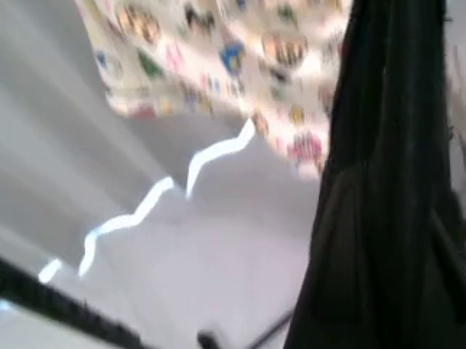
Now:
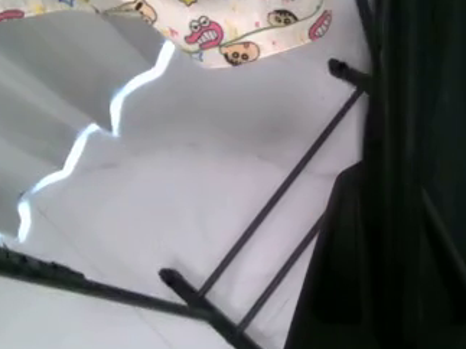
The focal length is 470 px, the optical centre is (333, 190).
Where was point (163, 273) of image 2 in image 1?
[202, 336]
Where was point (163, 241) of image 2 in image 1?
[207, 306]
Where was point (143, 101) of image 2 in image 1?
[219, 171]
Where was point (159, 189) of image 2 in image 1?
[215, 253]
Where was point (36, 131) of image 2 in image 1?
[121, 180]
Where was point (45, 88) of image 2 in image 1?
[140, 144]
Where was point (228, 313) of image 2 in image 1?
out of view
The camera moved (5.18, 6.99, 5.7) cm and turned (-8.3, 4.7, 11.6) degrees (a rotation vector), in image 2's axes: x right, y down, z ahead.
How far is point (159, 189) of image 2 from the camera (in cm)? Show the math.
Same point in image 1: (215, 253)
Lens distortion: small
Corrected for the turn = (215, 253) rotated by (8.3, -4.7, -11.6) degrees = (184, 212)
Parallax in x = 184 - 159 = 25 px
Pixels from centre = 184 - 333 = -149 px
Depth = (focal length * move right - pixels from centre * move ahead) / parallax = (470 * 5.18 - (-149) * 5.7) / 25 = (2434.6 - (-849.3)) / 25 = 3283.9 / 25 = 131.4 cm
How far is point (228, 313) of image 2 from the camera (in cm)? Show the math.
Same point in image 1: out of view, so can't triangulate
Estimated depth ~ 115.3 cm
